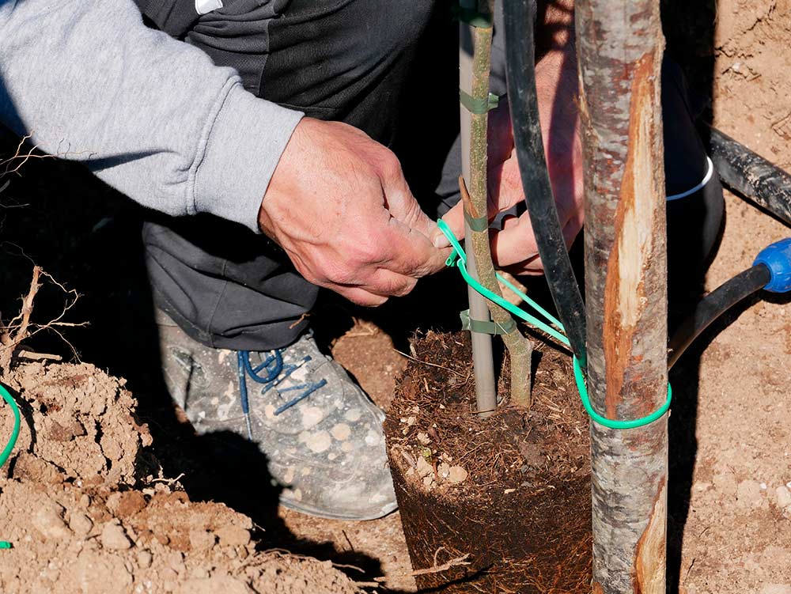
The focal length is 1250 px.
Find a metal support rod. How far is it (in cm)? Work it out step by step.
Position in the image: (471, 267)
Opposite edges: (462, 5), (484, 416)
Apparent span = sqrt((484 - 462)**2 + (416 - 5)**2) = 412 px
Real span ~ 32.2 cm
Depth = focal length * real span / apparent span = 1250 * 32.2 / 412 = 97.7 cm
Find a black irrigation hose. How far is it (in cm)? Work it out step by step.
Position in the image: (716, 308)
Opposite edges: (667, 353), (765, 265)
Apparent span = sqrt((765 - 667)**2 + (353 - 265)**2) = 132 px
Real span ~ 12.0 cm
Depth = focal length * real span / apparent span = 1250 * 12.0 / 132 = 113.6 cm
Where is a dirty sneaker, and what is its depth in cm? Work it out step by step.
Position in the image: (288, 421)
Opposite edges: (157, 323), (395, 497)
Apparent span = sqrt((395 - 157)**2 + (497 - 323)**2) = 295 px
Real span ~ 30.2 cm
Depth = focal length * real span / apparent span = 1250 * 30.2 / 295 = 128.0 cm
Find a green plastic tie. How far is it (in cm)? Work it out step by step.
Position in the image: (546, 328)
Opposite edges: (437, 224), (645, 425)
Apparent span = sqrt((645 - 437)**2 + (425 - 224)**2) = 289 px
Real span ~ 21.9 cm
Depth = focal length * real span / apparent span = 1250 * 21.9 / 289 = 94.7 cm
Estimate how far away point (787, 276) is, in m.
1.197
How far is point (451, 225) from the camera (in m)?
0.988
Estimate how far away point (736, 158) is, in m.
1.287
